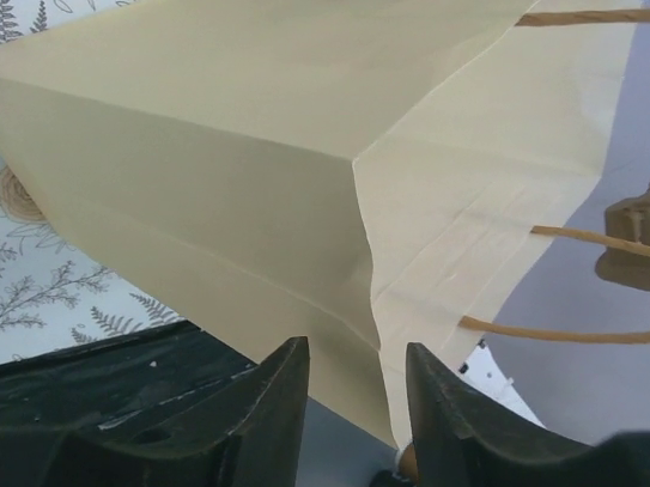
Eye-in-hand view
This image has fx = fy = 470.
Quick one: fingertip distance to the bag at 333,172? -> About 2.7 in straight-line.
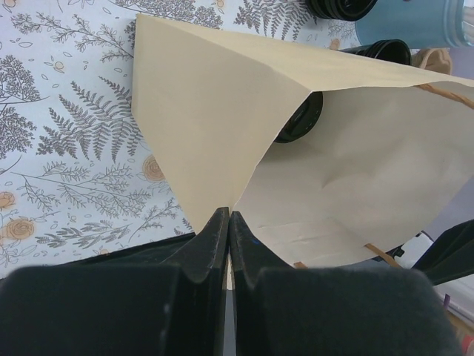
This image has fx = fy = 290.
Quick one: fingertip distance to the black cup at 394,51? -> About 14.8 in straight-line.
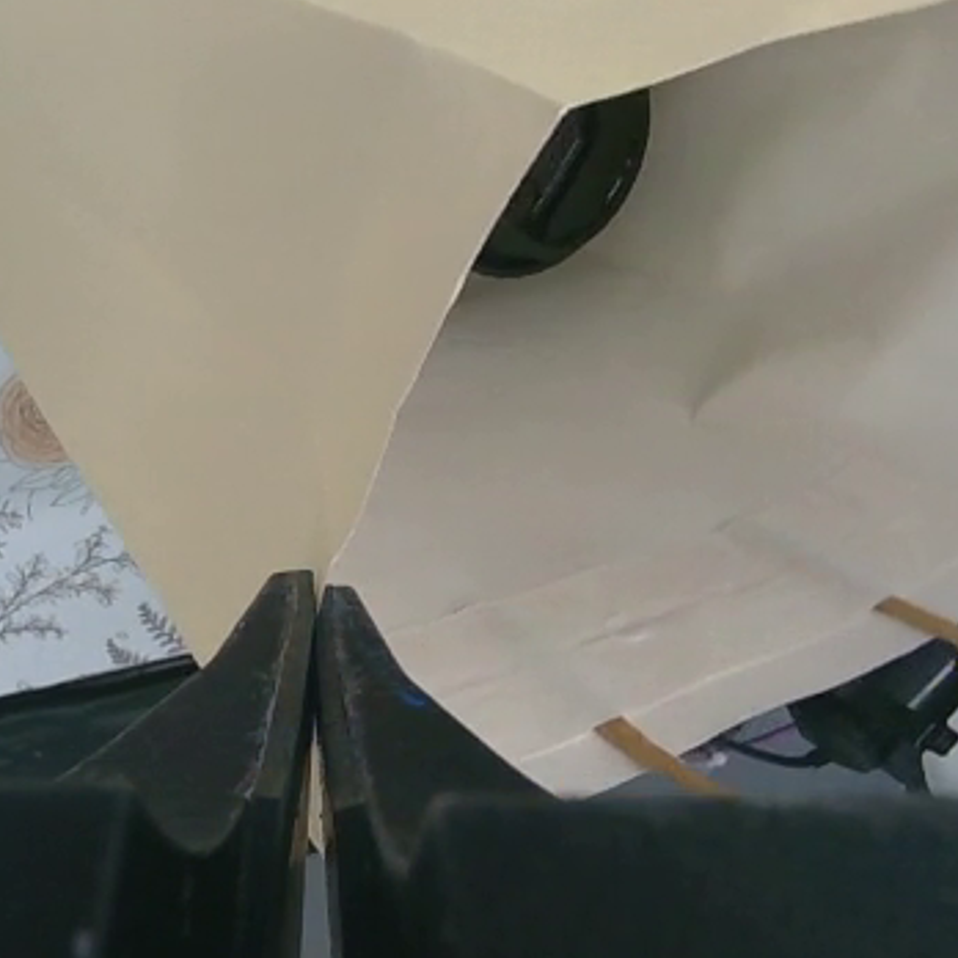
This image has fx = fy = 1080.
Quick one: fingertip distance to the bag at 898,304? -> About 7.3 in straight-line.
